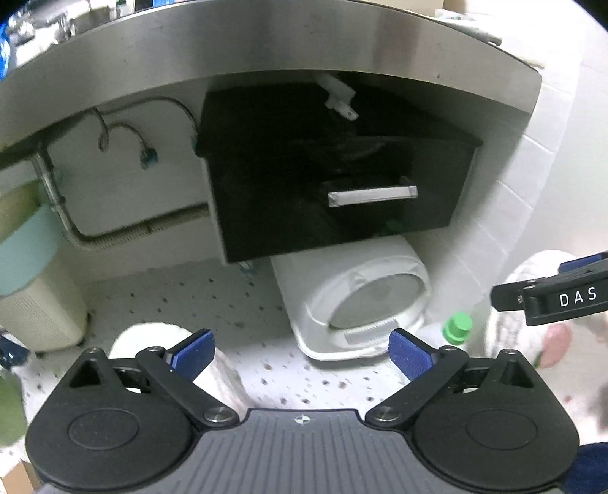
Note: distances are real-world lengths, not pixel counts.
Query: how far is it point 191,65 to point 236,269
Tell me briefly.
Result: Roughly 0.842 metres.
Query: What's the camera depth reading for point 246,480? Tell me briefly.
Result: Somewhere near 0.040 metres.
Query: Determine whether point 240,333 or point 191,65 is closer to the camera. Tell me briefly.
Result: Point 191,65 is nearer the lens.
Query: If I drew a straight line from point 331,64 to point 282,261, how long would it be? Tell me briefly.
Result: 0.559 metres
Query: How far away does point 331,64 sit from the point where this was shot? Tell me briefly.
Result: 0.206 metres or so.
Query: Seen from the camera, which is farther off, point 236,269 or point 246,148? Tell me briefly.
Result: Point 236,269 is deeper.
